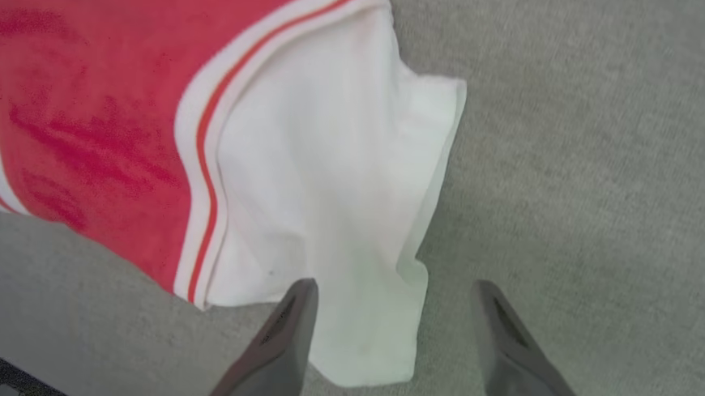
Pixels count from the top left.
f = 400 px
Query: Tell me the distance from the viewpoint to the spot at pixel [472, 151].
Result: roughly 16.8 centimeters
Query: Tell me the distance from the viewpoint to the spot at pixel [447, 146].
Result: roughly 16.5 centimeters
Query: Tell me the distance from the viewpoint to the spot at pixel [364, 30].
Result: roughly 16.0 centimeters
